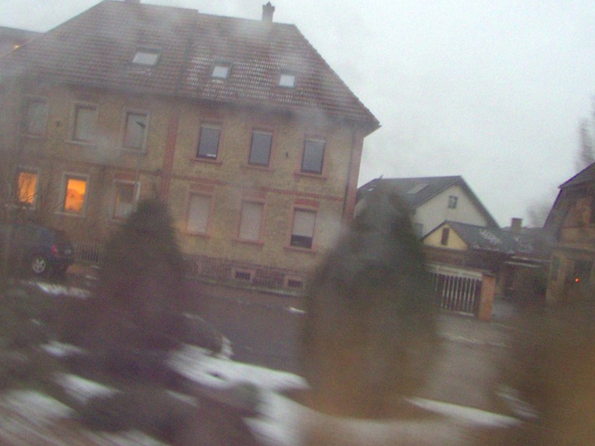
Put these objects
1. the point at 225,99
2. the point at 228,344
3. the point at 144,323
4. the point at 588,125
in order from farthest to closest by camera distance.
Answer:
the point at 225,99 > the point at 588,125 > the point at 228,344 > the point at 144,323

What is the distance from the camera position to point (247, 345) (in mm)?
11443

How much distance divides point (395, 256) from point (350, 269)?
503 mm

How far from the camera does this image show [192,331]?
6645 millimetres

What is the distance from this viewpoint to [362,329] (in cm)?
653

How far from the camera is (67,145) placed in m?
26.1

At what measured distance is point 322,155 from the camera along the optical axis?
2619 cm

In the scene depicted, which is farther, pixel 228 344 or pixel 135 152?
pixel 135 152

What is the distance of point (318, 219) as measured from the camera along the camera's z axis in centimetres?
2601

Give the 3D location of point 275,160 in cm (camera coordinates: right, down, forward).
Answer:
(-95, -254, 2608)

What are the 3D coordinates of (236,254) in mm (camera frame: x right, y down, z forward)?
(-2579, 1277, 26016)

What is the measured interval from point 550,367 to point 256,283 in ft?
62.5

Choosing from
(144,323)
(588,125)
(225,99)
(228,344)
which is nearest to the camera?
(144,323)

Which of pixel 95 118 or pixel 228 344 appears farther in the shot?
pixel 95 118

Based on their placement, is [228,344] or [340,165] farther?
[340,165]

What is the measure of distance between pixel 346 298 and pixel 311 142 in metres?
20.0

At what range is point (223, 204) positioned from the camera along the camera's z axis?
26077mm

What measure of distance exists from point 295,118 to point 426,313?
20.1 metres

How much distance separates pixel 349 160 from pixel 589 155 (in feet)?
48.9

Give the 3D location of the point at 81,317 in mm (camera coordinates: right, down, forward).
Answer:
(-2164, 904, 6062)

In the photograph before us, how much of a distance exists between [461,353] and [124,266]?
559 centimetres

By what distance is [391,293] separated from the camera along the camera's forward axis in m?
6.62

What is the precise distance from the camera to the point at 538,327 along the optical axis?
19.8 ft
